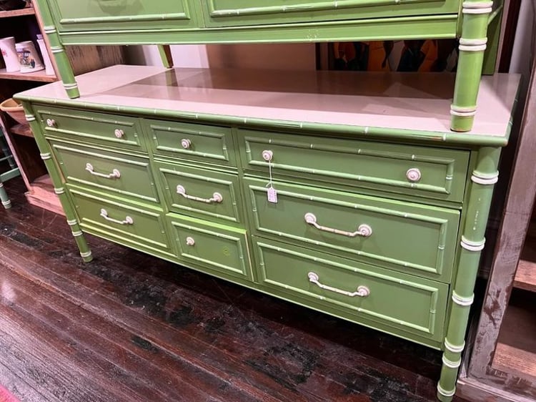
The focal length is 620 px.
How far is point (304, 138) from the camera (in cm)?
172.7
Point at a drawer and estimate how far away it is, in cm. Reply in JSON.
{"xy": [359, 162], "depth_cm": 167.7}
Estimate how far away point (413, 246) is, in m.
1.714
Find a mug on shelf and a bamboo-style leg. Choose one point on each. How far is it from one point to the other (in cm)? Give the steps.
Mug on shelf: at (28, 57), depth ≈ 283.4 cm
Bamboo-style leg: at (467, 267), depth ≈ 165.7 cm
Difference across the image ≈ 183.0 cm
Depth difference = 283.4 − 165.7 = 117.7 cm
Straight-line distance = √(difference across the image² + depth difference²) = √(183.0² + 117.7²) = 217.6 cm
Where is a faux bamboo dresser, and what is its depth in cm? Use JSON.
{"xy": [289, 184], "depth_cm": 183.5}
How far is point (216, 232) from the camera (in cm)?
210.7
